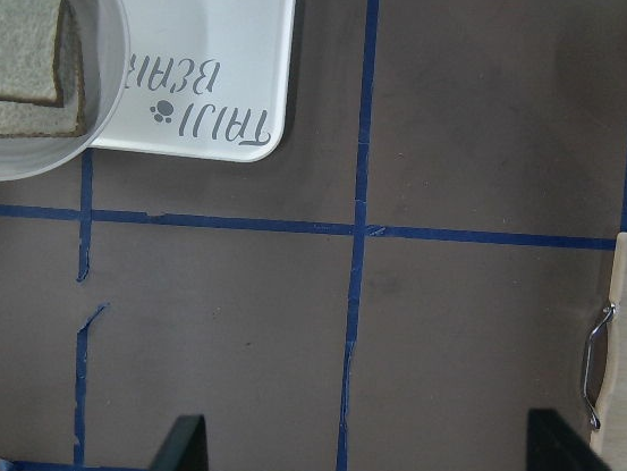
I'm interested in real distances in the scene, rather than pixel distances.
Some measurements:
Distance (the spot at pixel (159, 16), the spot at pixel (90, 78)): 11.4 cm
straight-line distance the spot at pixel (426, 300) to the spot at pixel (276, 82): 23.3 cm
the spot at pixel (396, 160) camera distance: 46.2 cm
